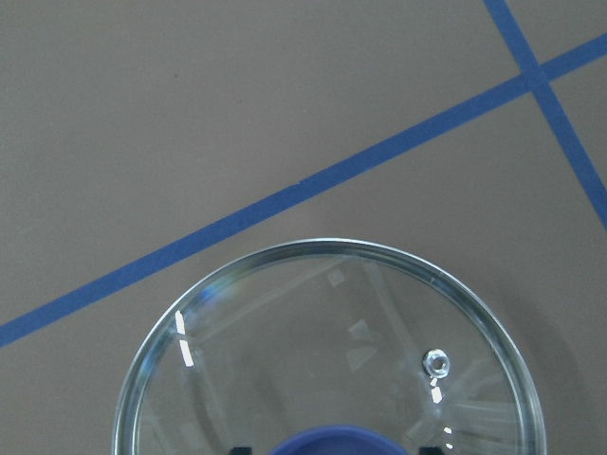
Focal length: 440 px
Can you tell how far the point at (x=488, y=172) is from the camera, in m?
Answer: 0.223 metres
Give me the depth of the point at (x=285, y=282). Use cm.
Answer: 20.8 centimetres
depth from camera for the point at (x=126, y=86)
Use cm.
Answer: 22.9 centimetres
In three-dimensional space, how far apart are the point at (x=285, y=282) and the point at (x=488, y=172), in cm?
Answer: 11.7 centimetres
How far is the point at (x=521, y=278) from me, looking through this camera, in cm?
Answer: 22.0 centimetres
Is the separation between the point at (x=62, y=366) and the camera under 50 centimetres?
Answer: yes
